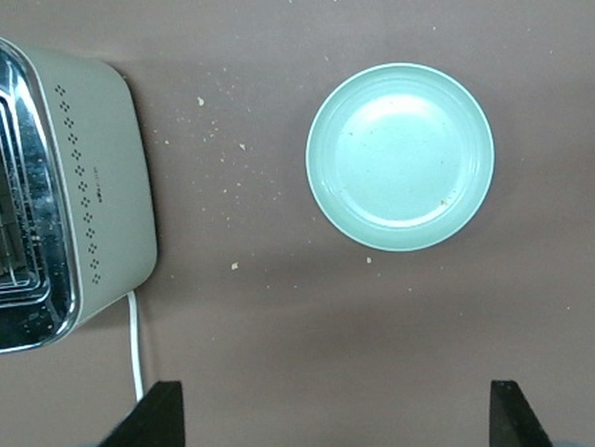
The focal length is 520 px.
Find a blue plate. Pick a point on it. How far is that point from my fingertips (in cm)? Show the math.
Where the fingertips would meet: pixel (338, 391), depth ≈ 16.4 cm
Blue plate: pixel (401, 155), depth ≈ 56.6 cm
Forward = object depth - fingertip depth = 56.6 - 16.4 = 40.2 cm
Right of the fingertips ≈ 4.3 cm
Down from the fingertips ≈ -10.5 cm
Distance = sqrt(forward^2 + right^2 + down^2) = sqrt(40.2^2 + 4.3^2 + (-10.5)^2) = 41.8 cm
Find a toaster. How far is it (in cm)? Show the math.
Position in the image: (40, 152)
Opposite edges: (47, 50), (47, 342)
Size in pixels = 342 - 50 = 292 px
True size ≈ 23.6 cm
Depth = focal length * true size / size in pixels = 520 * 23.6 / 292 = 42.0 cm
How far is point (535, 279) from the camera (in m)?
0.591
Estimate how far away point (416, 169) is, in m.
0.568
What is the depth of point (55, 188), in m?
0.393
